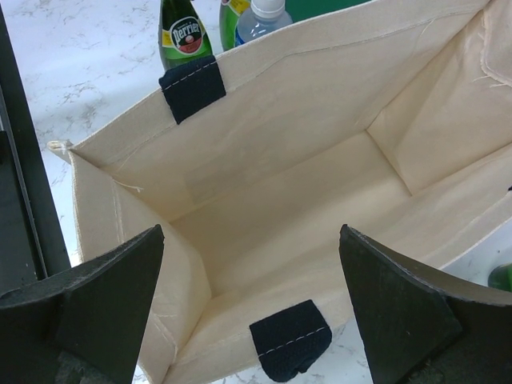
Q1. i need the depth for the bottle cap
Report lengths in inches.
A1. around 11.0 inches

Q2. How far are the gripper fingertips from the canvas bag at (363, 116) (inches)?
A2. around 11.5 inches

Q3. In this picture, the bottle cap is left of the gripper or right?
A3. right

